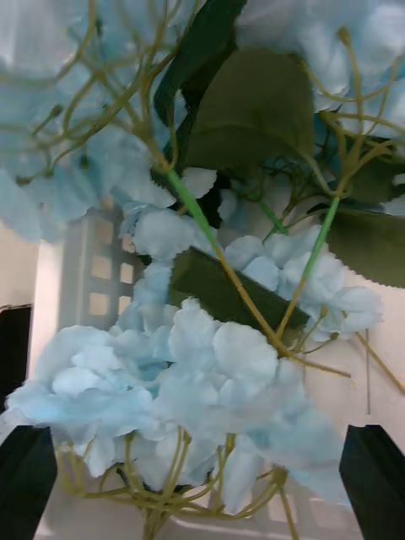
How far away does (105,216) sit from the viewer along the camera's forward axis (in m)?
0.23

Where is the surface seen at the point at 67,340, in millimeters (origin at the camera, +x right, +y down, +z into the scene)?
(-63, 34, 157)

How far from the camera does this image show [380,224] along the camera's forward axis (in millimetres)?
246

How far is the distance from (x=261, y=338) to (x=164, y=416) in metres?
0.07

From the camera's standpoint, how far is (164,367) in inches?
6.01

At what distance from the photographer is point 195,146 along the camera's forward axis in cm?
17.1

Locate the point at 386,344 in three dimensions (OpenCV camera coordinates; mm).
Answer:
(142, 57, 252)

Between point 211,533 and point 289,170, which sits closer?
point 211,533

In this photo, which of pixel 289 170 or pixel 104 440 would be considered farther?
pixel 289 170

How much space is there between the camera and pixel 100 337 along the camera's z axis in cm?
15.8

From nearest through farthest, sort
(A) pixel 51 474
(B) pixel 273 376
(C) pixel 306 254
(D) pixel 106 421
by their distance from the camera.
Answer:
(A) pixel 51 474 < (D) pixel 106 421 < (B) pixel 273 376 < (C) pixel 306 254

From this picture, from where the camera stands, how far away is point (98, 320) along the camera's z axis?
221 mm

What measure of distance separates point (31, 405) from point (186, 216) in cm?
13.2

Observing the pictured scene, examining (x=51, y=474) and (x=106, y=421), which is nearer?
(x=51, y=474)

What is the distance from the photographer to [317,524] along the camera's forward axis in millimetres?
177

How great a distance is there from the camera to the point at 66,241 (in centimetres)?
18.8

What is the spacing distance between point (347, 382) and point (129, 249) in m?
0.20

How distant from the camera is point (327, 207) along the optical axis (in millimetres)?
267

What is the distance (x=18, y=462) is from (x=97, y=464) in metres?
0.07

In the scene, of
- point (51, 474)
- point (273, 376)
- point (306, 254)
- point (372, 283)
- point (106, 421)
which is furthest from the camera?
point (372, 283)

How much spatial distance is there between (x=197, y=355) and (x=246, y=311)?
3.9cm

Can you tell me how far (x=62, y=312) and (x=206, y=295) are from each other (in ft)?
0.27

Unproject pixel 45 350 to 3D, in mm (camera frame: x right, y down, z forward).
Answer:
(-72, 38, 154)
